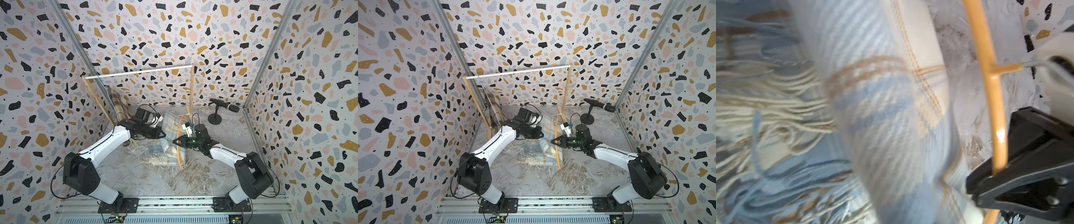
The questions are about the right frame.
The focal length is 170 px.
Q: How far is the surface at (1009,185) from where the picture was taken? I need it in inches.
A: The surface at (1009,185) sits about 4.6 inches away.
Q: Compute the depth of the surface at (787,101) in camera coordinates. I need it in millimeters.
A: 203 millimeters or so.
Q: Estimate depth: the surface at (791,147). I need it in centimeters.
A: The depth is 20.3 centimeters.
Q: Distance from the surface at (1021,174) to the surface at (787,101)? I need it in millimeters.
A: Close to 235 millimeters.
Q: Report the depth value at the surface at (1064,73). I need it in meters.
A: 0.095 meters.
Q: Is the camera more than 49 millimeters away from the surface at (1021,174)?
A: yes
